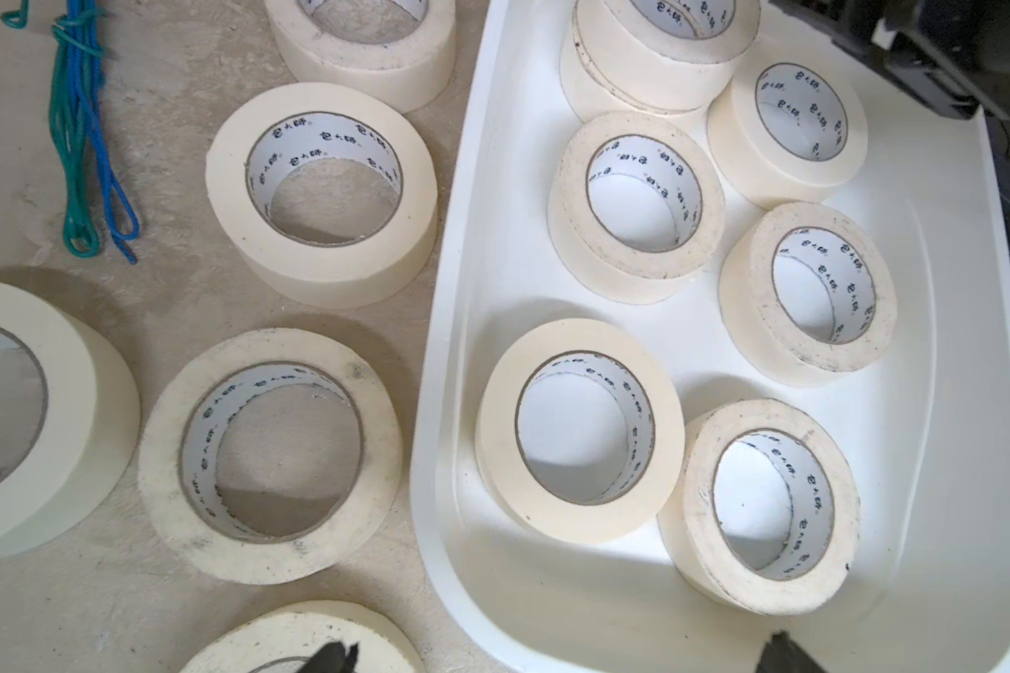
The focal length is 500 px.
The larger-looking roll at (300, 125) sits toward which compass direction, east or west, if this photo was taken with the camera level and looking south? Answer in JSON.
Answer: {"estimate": "east"}
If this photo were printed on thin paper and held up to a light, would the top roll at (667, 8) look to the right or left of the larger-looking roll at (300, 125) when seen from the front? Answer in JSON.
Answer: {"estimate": "right"}
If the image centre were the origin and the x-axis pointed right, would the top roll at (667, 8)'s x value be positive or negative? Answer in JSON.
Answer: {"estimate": "positive"}
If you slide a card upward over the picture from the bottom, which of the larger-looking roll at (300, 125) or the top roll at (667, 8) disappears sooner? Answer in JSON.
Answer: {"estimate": "the larger-looking roll"}
